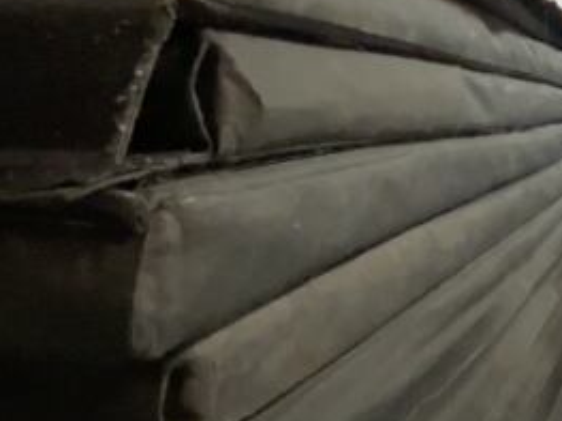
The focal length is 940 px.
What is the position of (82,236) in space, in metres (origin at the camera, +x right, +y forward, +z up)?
(-0.05, 0.26, -0.01)

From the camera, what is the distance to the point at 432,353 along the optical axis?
472mm

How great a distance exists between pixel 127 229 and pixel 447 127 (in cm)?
30

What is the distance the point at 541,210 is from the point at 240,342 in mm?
529

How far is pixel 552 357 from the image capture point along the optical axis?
766 mm

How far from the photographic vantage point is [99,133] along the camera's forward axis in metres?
0.25

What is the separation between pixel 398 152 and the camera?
0.44 m

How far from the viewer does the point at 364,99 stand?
39cm

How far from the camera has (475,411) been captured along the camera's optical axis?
55 cm

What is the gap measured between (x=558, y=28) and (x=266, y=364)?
0.75m

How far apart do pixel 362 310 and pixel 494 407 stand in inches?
9.4

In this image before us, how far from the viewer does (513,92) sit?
669mm

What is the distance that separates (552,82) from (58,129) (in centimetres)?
67

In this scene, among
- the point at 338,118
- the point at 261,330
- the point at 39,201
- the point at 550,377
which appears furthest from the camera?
the point at 550,377

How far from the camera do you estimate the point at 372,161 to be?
41 centimetres

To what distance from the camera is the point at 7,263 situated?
0.26m

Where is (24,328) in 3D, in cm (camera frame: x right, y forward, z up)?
(-6, 26, -3)

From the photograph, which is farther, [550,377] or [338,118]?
[550,377]

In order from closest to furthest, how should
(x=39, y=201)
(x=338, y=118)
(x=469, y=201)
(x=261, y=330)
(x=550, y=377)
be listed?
(x=39, y=201) → (x=261, y=330) → (x=338, y=118) → (x=469, y=201) → (x=550, y=377)

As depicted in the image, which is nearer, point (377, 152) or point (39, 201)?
point (39, 201)

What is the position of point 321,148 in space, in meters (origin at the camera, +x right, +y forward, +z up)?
(0.02, 0.37, 0.02)

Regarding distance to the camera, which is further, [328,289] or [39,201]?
[328,289]

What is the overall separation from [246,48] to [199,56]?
0.03 m
